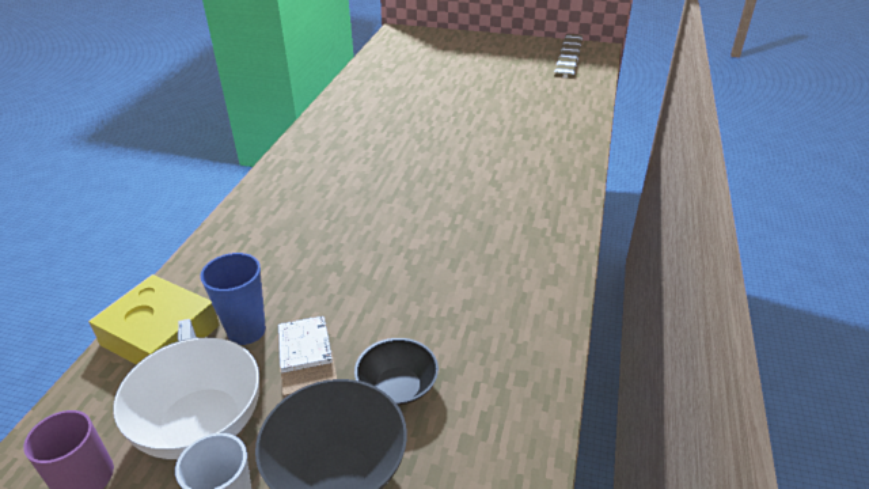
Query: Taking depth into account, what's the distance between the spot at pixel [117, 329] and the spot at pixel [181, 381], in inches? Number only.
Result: 4.8
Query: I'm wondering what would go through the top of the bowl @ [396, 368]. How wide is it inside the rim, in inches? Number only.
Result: 4.0
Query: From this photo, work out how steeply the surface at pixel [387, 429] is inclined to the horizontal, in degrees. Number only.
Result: 55
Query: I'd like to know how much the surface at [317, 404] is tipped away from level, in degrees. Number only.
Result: 59
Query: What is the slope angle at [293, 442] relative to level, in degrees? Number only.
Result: 48
